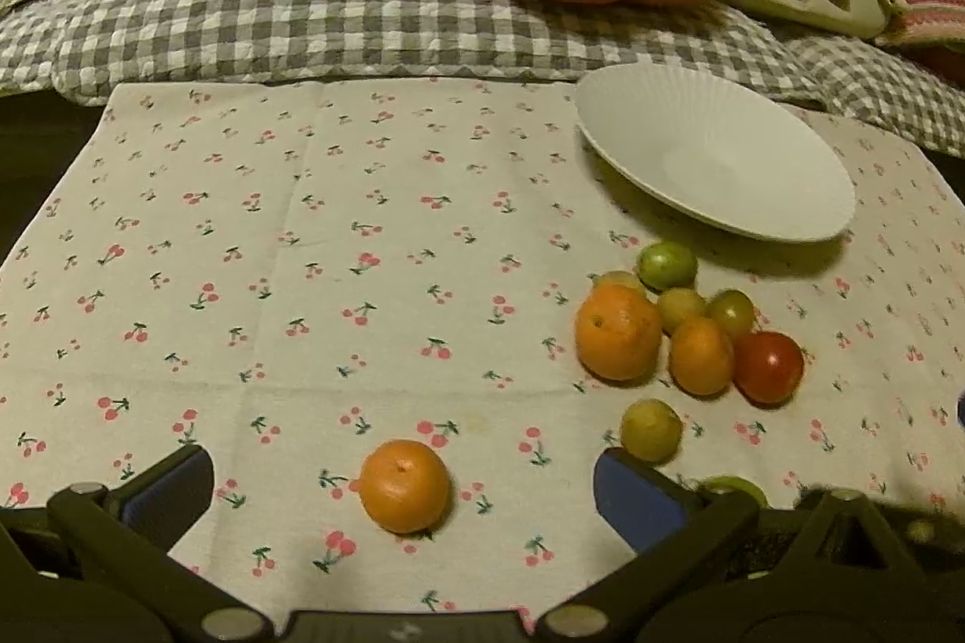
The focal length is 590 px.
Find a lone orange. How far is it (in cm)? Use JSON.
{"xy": [404, 486], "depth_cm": 20.8}
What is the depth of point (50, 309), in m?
0.29
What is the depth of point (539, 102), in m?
0.43
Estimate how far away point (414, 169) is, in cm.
37.4
